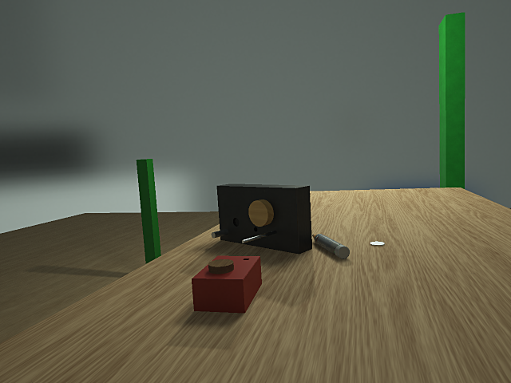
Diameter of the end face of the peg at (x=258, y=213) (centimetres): 3.9
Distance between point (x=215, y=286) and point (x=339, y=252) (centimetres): 20.4
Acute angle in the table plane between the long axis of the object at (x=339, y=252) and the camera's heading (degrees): 12
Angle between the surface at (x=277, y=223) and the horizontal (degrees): 90
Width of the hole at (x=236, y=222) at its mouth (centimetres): 1.5
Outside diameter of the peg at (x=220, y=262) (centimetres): 2.5
